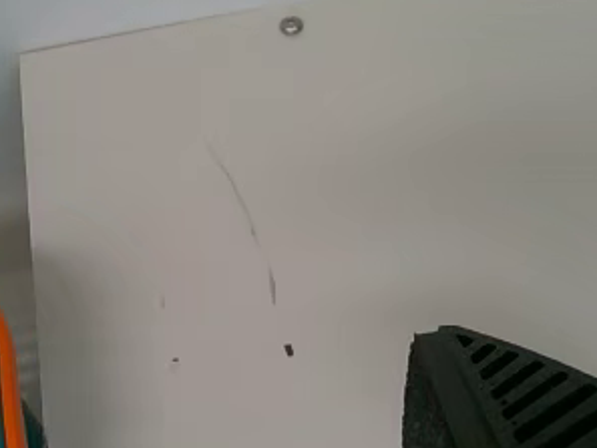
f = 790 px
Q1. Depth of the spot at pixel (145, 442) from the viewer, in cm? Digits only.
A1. 37.3

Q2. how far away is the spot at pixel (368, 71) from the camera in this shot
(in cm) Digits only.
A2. 47.5

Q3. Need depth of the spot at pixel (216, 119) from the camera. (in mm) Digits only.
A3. 460

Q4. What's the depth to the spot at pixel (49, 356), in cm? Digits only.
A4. 39.3

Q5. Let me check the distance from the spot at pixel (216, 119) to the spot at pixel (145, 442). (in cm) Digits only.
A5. 19.1

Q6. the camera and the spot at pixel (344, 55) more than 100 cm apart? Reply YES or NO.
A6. NO.

